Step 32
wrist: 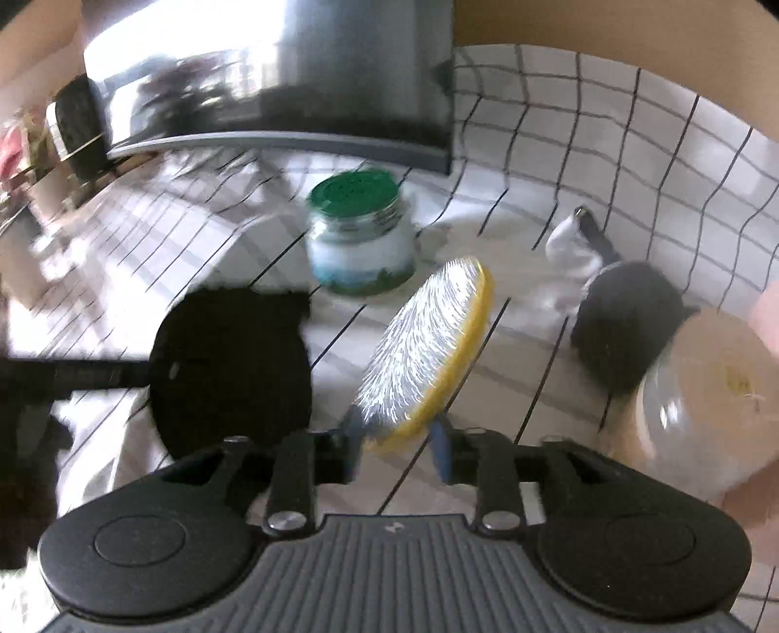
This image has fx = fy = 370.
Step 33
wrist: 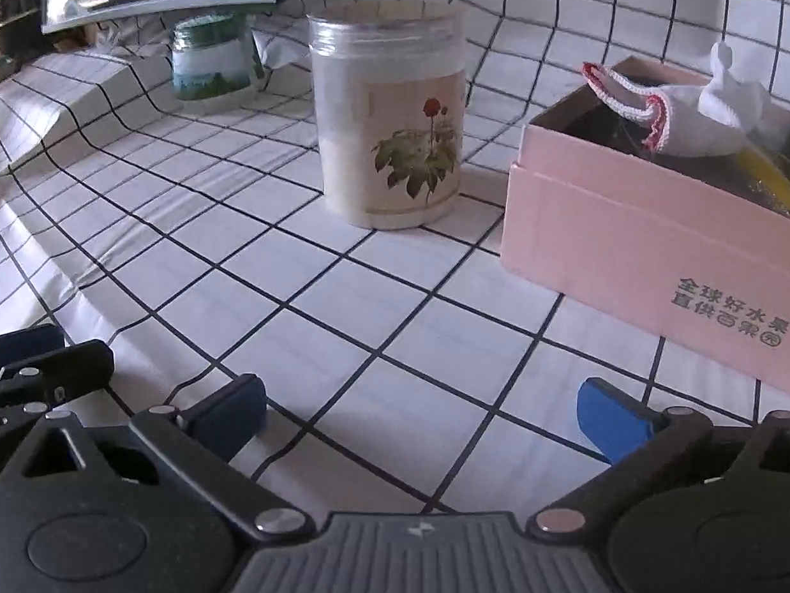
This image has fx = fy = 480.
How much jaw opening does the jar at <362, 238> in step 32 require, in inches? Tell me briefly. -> The jar at <362, 238> in step 32: about 3.1 in.
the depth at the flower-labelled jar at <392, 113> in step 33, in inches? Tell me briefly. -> Close to 7.7 in.
